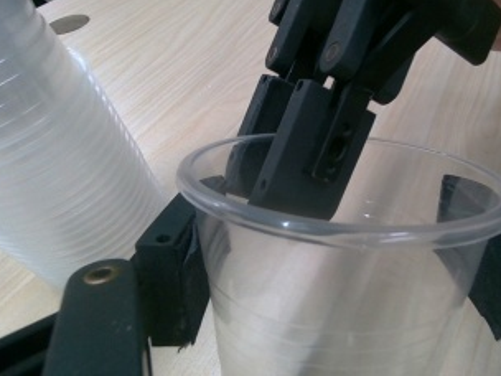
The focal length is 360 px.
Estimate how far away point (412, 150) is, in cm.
10.9
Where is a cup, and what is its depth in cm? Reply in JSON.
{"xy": [341, 289], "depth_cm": 6.1}
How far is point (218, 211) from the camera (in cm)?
6.4
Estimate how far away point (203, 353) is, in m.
0.153
